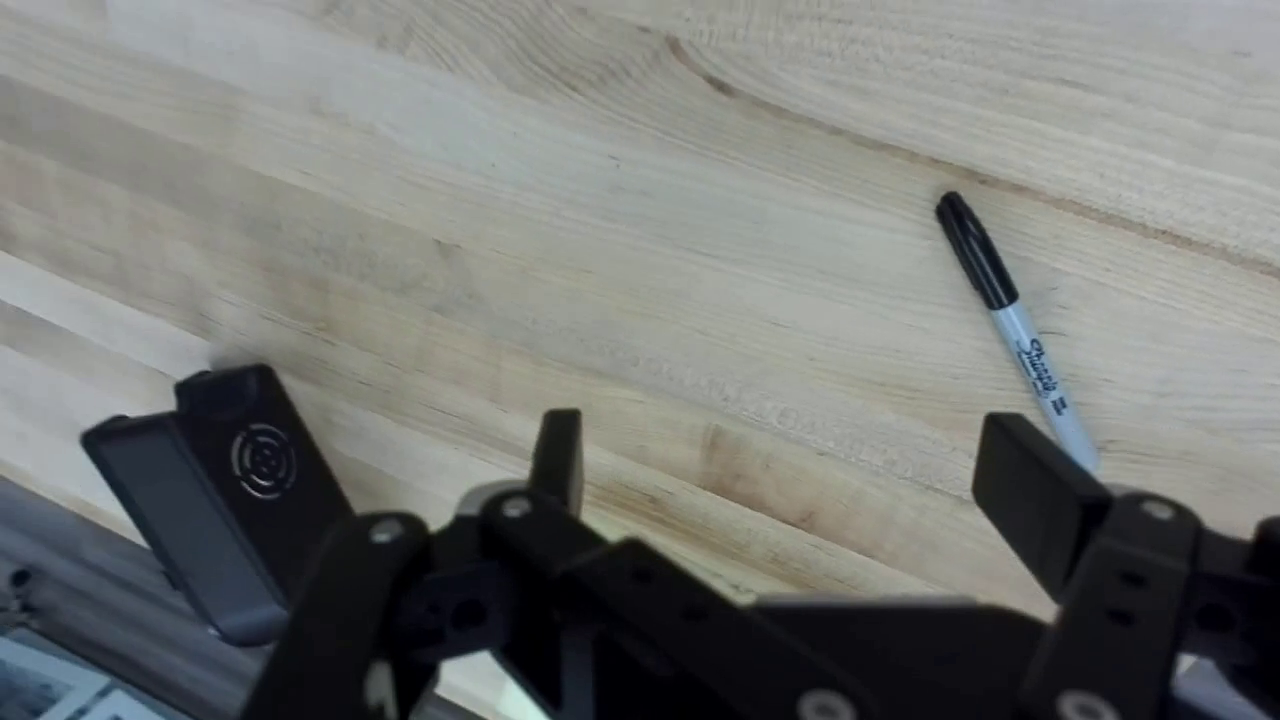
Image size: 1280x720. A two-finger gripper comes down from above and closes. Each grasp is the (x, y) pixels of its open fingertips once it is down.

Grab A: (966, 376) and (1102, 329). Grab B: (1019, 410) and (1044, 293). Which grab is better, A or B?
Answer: A

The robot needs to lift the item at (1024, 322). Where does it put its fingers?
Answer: [[975, 341], [1058, 306]]

